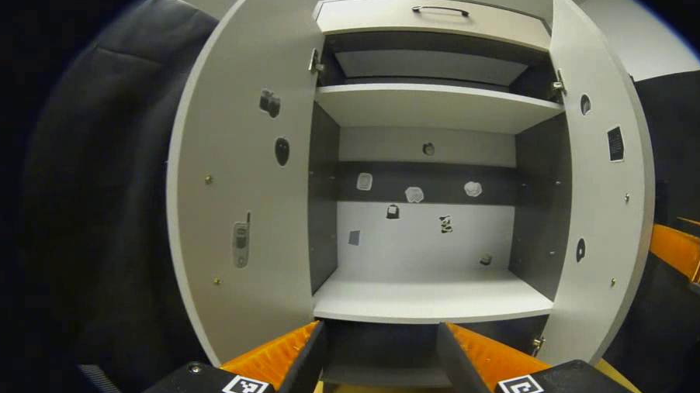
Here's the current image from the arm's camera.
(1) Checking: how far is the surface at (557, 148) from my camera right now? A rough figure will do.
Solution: 35 centimetres
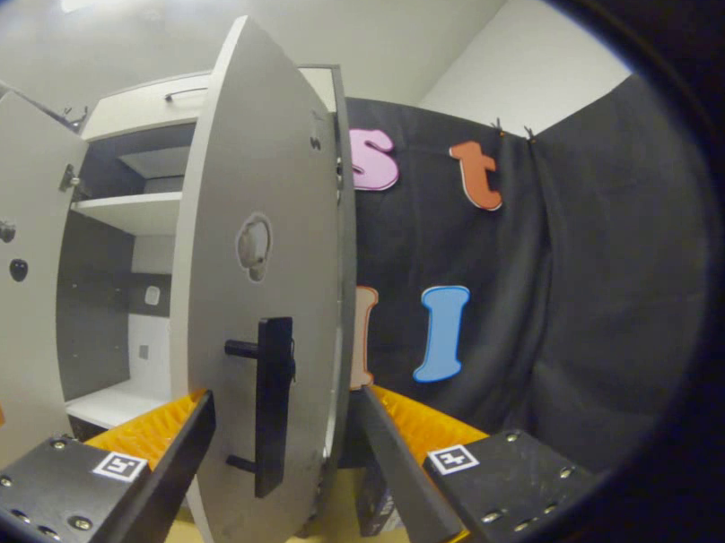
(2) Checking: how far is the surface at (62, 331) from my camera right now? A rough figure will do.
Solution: 28 centimetres
